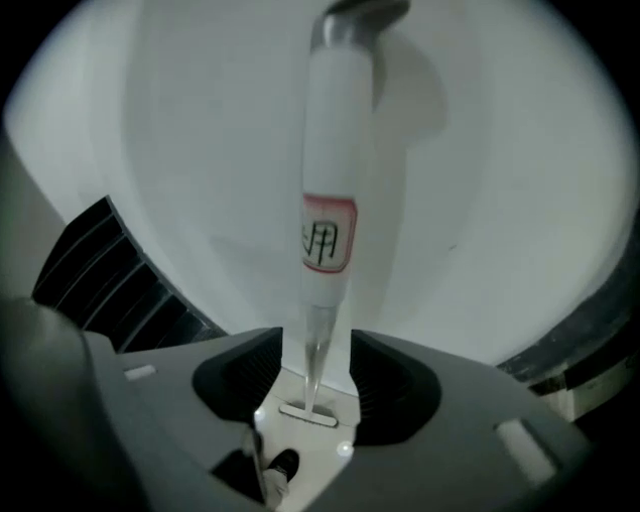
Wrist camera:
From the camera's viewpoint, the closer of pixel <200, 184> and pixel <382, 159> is pixel <382, 159>.
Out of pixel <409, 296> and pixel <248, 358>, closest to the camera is pixel <248, 358>.
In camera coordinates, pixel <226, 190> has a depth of 96 mm.
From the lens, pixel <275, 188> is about 85 mm away.
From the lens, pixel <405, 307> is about 97 mm away.
